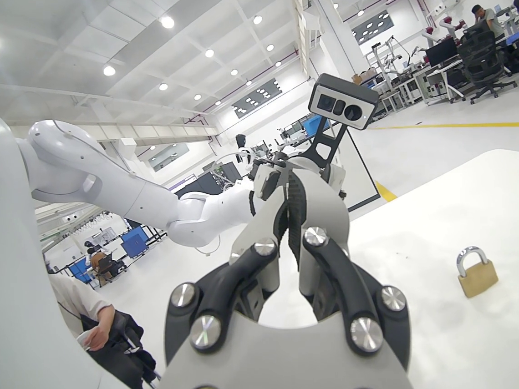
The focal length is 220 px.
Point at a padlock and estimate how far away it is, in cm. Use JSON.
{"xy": [477, 273], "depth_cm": 24.7}
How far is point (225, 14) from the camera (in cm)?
438.7
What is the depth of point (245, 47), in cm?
555.4
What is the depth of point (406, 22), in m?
5.95
